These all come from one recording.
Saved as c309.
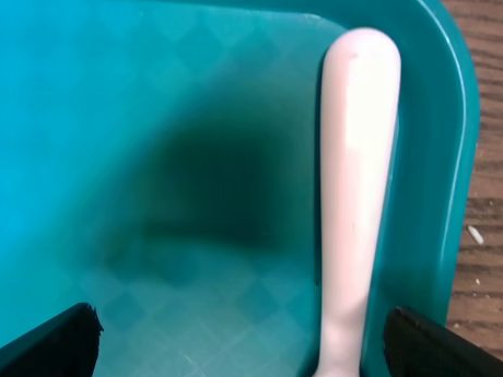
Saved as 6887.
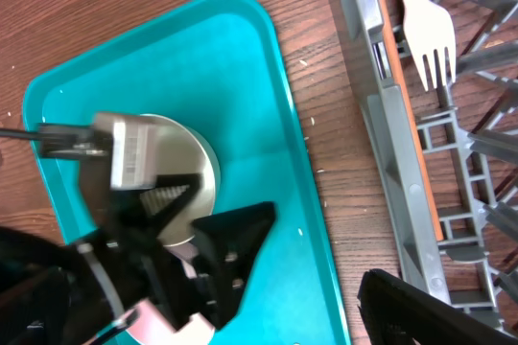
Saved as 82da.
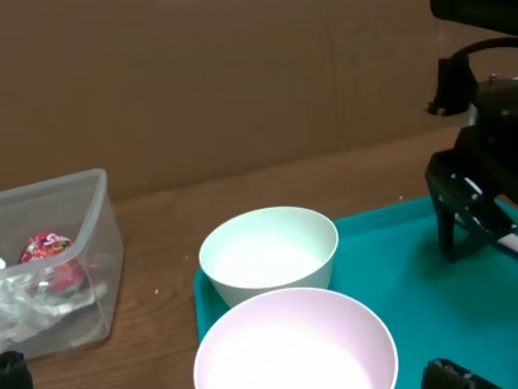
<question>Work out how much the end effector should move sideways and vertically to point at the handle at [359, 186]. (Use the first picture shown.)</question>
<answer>Slide 3.5 cm to the right and 3.0 cm up.</answer>
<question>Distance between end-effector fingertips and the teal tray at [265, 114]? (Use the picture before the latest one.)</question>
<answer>My estimate: 20.5 cm.</answer>
